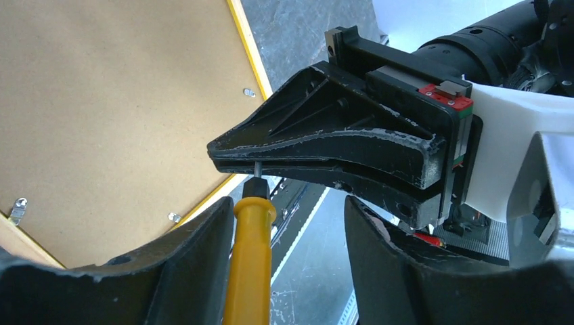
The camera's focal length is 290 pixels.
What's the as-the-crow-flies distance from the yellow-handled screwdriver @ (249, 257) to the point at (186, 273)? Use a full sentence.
The segment joining the yellow-handled screwdriver @ (249, 257) and the point at (186, 273) has a length of 33 mm.
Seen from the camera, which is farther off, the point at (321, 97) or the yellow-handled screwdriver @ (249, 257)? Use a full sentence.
Of the point at (321, 97) and the yellow-handled screwdriver @ (249, 257), the one sitting further away is the point at (321, 97).
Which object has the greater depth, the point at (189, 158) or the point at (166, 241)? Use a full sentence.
Of the point at (189, 158) and the point at (166, 241), the one sitting further away is the point at (189, 158).
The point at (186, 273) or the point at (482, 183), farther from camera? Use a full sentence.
Of the two, the point at (186, 273) and the point at (482, 183), the farther is the point at (482, 183).
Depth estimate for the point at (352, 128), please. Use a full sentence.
From the viewpoint of this photo, the point at (352, 128) is 128 mm away.
